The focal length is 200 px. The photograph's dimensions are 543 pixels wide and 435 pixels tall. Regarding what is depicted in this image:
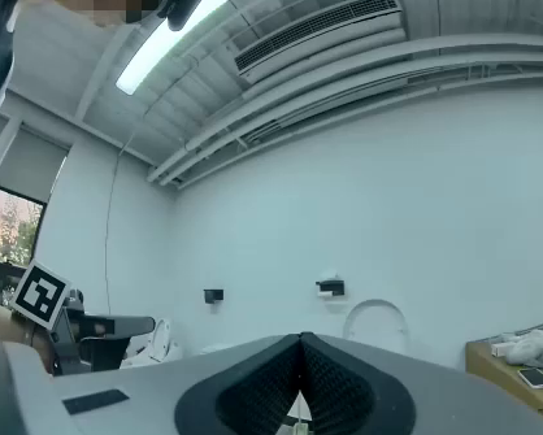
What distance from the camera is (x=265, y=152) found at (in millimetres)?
2071

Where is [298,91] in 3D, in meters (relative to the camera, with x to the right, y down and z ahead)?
(0.199, -1.078, 1.542)

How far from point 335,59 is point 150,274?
2840mm

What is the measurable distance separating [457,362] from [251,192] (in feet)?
6.89

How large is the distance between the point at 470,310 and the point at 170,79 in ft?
9.67

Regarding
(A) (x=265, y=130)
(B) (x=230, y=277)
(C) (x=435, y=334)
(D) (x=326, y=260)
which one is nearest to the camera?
(C) (x=435, y=334)

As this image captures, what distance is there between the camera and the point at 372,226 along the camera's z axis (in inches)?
47.62

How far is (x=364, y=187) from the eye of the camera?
52.62 inches

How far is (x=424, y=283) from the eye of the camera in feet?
2.98

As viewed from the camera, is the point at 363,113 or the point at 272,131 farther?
the point at 272,131

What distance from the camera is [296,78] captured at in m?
1.39

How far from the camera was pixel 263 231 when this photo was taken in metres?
1.71

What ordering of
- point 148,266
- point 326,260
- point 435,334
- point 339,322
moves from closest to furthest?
point 435,334 < point 339,322 < point 326,260 < point 148,266

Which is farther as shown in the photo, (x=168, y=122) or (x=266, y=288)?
(x=168, y=122)

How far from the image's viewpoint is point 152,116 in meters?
1.99

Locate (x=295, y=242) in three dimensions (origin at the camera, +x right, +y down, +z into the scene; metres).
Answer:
(0.184, 0.190, 1.501)

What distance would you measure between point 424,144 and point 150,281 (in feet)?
9.97

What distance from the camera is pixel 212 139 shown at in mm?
2083

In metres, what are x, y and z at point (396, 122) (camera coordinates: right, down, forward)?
(1.002, -0.815, 1.366)

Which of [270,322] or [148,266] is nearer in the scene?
[270,322]

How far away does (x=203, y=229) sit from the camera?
2213 millimetres

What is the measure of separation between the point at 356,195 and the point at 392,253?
0.50 metres

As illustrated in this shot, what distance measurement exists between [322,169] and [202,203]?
152.5cm
